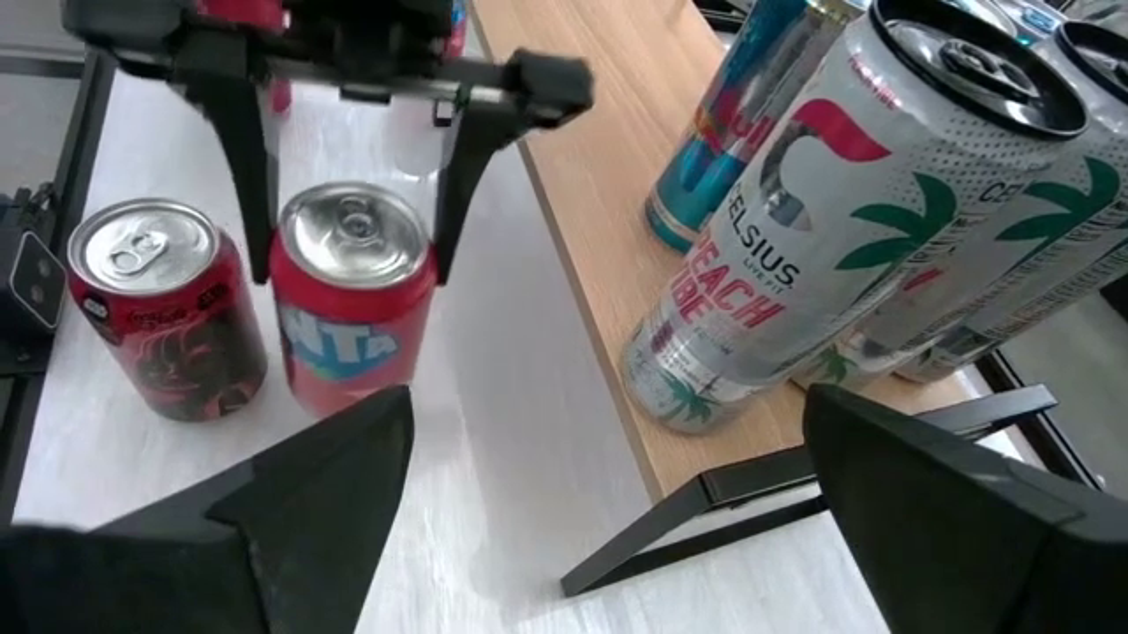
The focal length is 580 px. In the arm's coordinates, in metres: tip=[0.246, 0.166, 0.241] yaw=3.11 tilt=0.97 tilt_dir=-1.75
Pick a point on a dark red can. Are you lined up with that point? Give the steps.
Dark red can: pixel (168, 309)
Spot straight below the gripper: (485, 596)
Gap right in the image: about -0.154 m
Gap up in the image: about 0.089 m
Image right, in the arm's axes = (cos(yaw), sin(yaw)) = (cos(3.11), sin(3.11)) = (-1.000, 0.032)
Image up, in the arm's axes = (-sin(yaw), cos(yaw)) = (-0.032, -1.000)
Move = gap right * image right + gap up * image up = -0.154 * (-1.000, 0.032) + 0.089 * (-0.032, -1.000) = (0.151, -0.094) m
New position = tip + move = (0.246, 0.166) + (0.151, -0.094) = (0.397, 0.072) m
Length of the move = sqrt(0.151^2 + (-0.094)^2) = 0.178 m
Lined up (within 0.02 m)? 0.178 >= 0.02, so no
